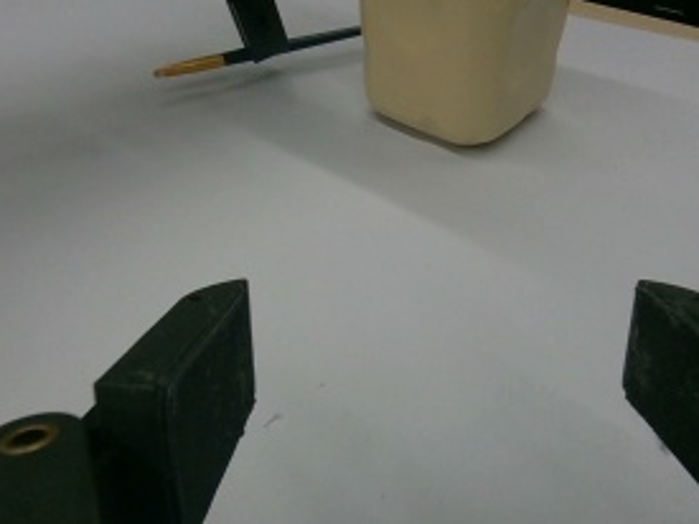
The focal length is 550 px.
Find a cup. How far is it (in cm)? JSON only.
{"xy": [461, 52], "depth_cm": 23.7}
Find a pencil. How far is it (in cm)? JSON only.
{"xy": [232, 57], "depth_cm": 31.8}
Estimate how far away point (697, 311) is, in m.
0.084
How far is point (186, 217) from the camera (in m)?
0.242
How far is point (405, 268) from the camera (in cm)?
21.8
